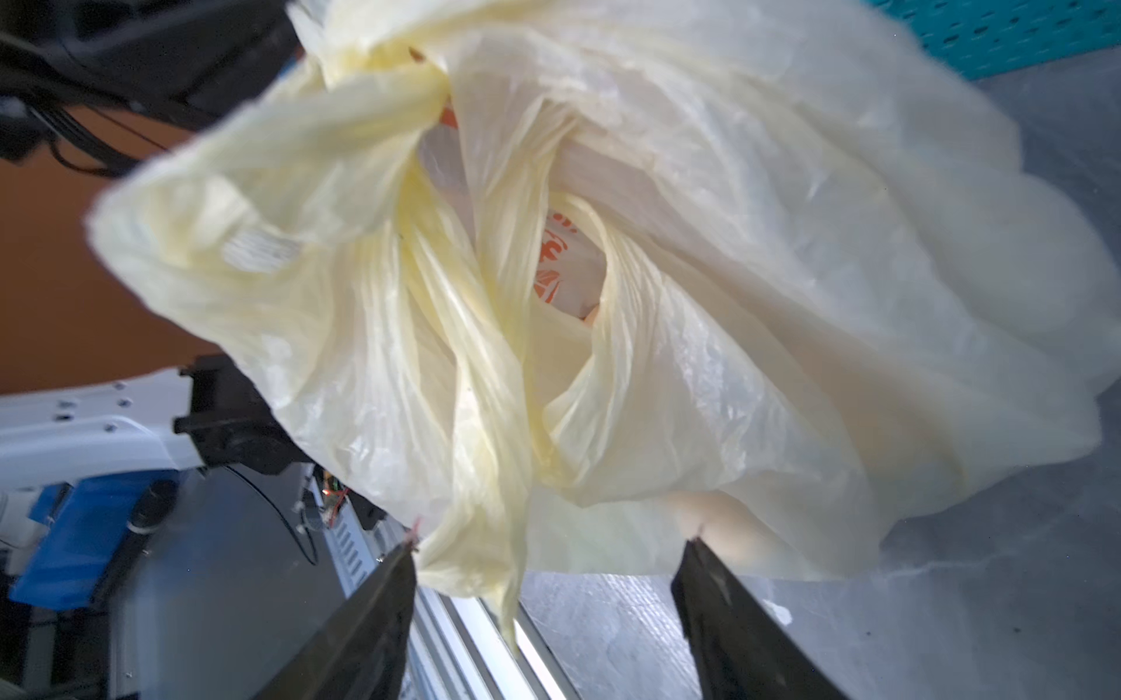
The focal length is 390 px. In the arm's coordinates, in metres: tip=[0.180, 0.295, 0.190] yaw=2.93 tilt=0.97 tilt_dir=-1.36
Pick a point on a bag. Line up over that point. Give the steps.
Bag: pixel (901, 287)
Where the gripper would land: (702, 535)
Offset right in the image ~ 0.080 m
Offset up in the image ~ 0.054 m
Image right, in the arm's axes = (cos(yaw), sin(yaw)) = (cos(2.93), sin(2.93)) = (-0.978, 0.210)
Image up, in the arm's axes = (-sin(yaw), cos(yaw)) = (-0.210, -0.978)
Move = offset right * image right + offset up * image up = 0.080 * (-0.978, 0.210) + 0.054 * (-0.210, -0.978) = (-0.090, -0.036) m
Goal = tip + move = (0.180, 0.295) + (-0.090, -0.036) = (0.090, 0.259) m
Length of the move = sqrt((-0.090)**2 + (-0.036)**2) = 0.097 m
Lined up to begin with (within 0.02 m)? 0.097 >= 0.02, so no
